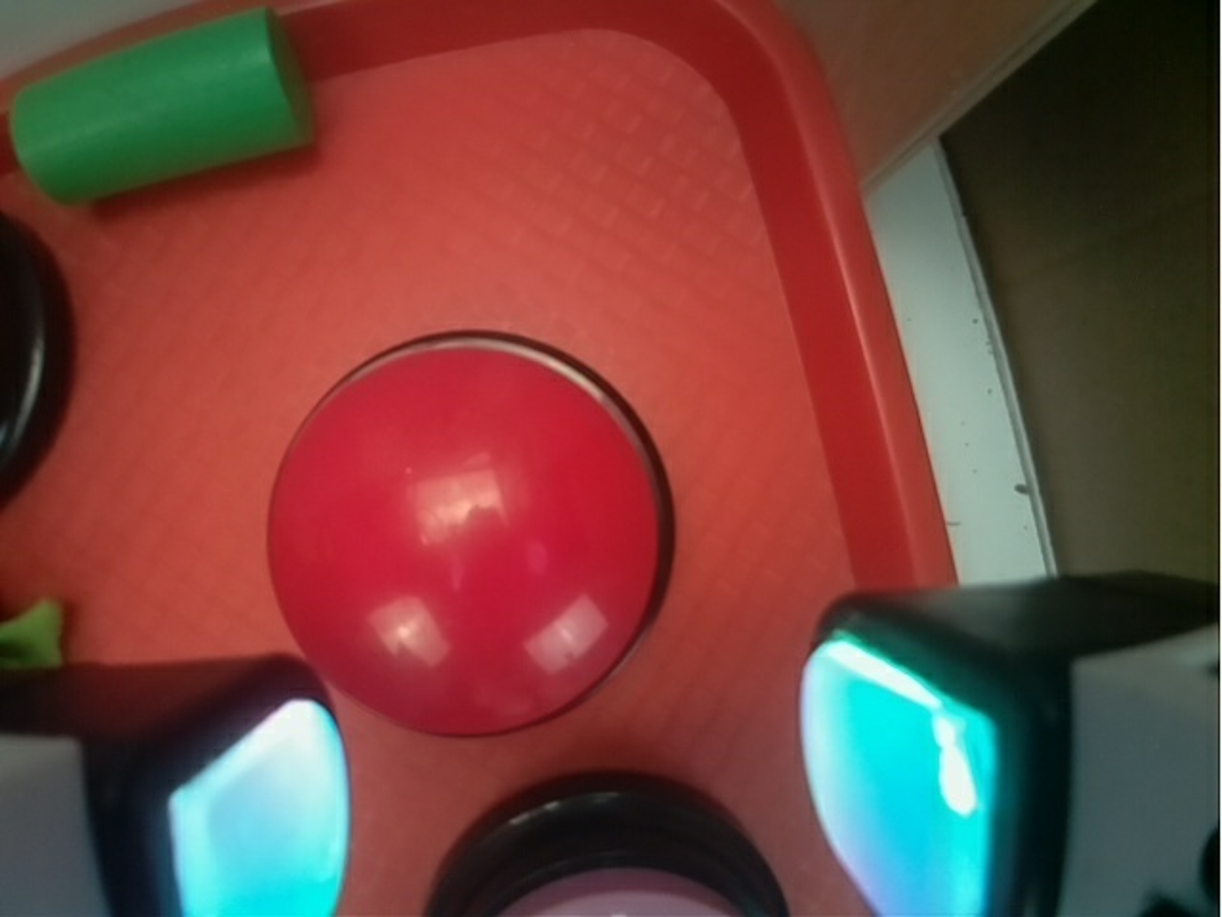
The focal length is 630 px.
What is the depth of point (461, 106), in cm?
15.3
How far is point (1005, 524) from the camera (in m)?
0.162
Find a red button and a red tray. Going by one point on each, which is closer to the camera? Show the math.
Red button: pixel (468, 539), depth ≈ 10.9 cm
Red tray: pixel (608, 180), depth ≈ 15.5 cm
Compare the depths: 10.9 < 15.5
Closer to the camera: red button
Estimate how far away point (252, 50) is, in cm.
12.4
